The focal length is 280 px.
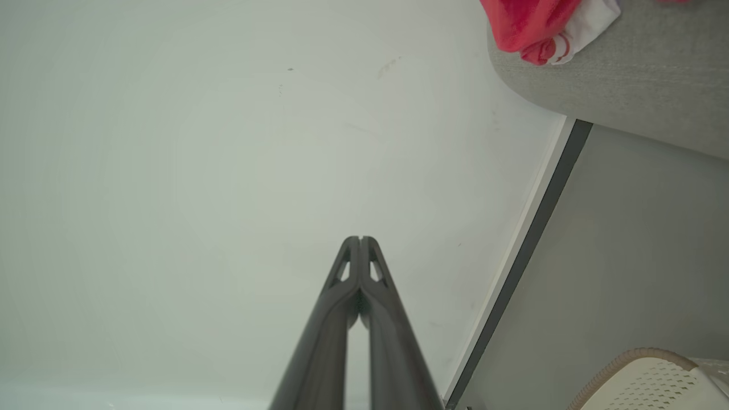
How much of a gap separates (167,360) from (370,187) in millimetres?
828

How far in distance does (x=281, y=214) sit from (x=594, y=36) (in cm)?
55.9

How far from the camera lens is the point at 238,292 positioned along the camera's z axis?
71.3cm

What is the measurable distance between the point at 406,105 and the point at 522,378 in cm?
73.0

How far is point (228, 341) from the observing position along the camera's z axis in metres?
0.800

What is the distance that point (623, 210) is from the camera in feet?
1.588

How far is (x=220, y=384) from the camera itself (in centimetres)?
89.2

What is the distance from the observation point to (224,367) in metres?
0.852

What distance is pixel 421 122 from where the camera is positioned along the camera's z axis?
532mm

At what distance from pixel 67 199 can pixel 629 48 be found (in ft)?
2.959

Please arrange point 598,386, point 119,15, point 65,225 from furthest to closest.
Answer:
1. point 65,225
2. point 119,15
3. point 598,386

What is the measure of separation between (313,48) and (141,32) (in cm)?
28.7

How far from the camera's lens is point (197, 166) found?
0.554m

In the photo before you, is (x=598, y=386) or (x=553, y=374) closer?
(x=598, y=386)

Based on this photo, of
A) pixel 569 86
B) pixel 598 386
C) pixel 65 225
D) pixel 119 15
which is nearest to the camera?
pixel 569 86

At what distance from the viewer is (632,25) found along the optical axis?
0.518 ft

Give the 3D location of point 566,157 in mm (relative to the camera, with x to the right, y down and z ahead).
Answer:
(427, -147, 565)

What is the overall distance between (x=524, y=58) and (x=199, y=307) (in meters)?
0.845

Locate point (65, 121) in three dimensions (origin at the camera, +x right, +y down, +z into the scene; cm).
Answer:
(-56.3, -20.2, 49.4)

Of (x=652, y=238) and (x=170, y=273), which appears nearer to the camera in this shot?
(x=652, y=238)

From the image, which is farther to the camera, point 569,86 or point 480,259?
point 480,259

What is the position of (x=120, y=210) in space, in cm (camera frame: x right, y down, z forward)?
(-52.9, -3.7, 58.9)

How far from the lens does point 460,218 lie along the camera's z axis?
2.082ft
